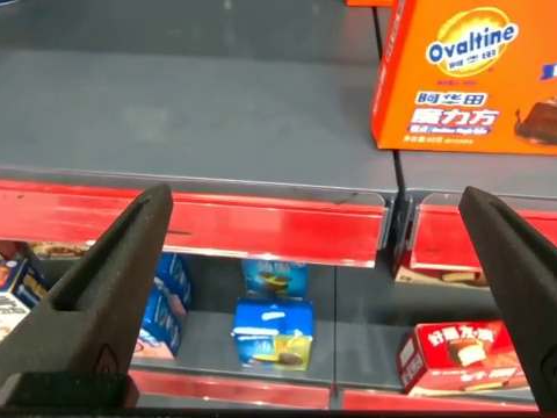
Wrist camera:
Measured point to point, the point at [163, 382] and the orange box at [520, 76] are 580 mm apart.
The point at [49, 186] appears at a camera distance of 241 mm.
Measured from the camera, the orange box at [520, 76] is 199 mm away.
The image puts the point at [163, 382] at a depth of 570 mm.
